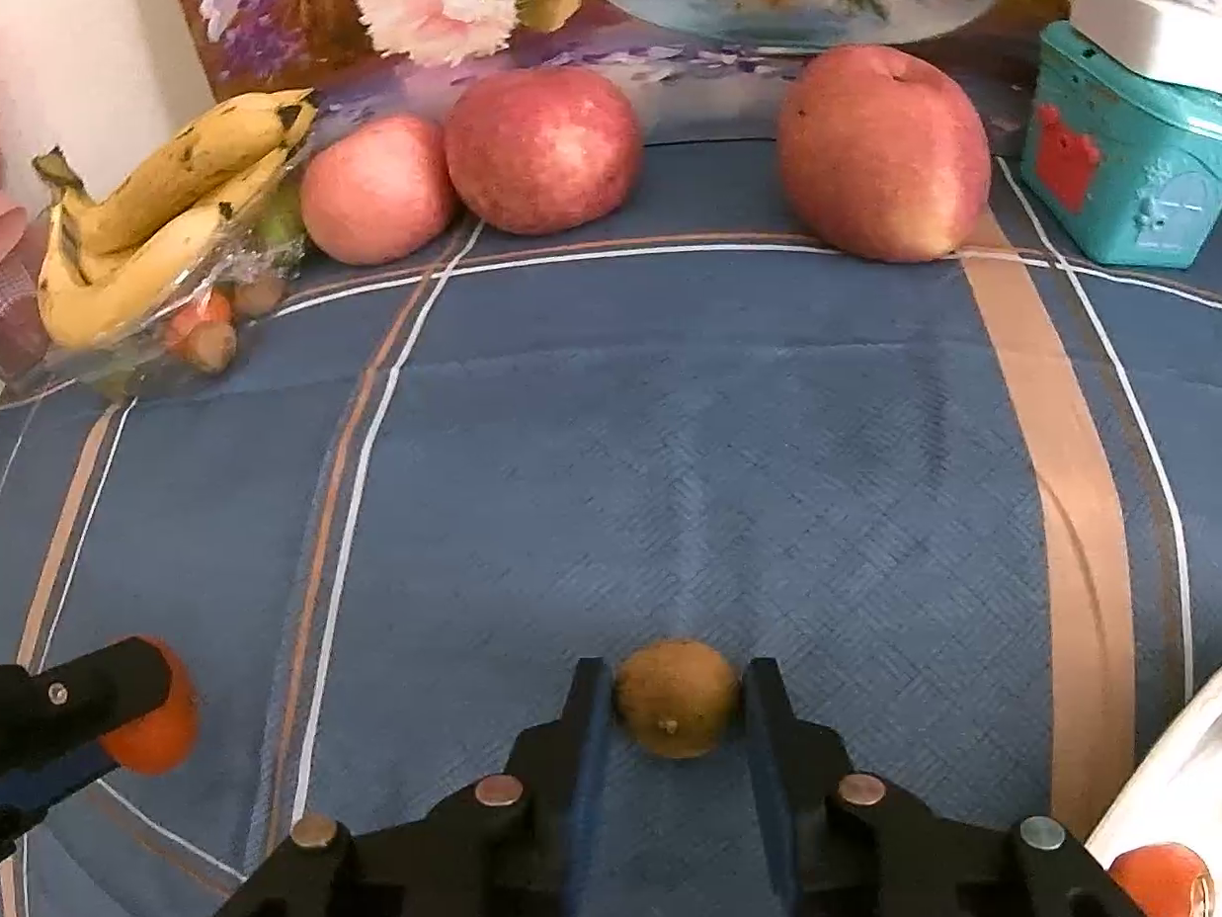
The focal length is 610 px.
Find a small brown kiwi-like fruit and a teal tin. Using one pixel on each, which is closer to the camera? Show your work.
Small brown kiwi-like fruit: pixel (675, 697), depth ≈ 11.3 cm
Teal tin: pixel (1132, 172), depth ≈ 13.8 cm
Depths: 11.3 < 13.8
Closer: small brown kiwi-like fruit
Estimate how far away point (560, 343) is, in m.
0.179
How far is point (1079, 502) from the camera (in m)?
0.129
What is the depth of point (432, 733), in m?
0.133
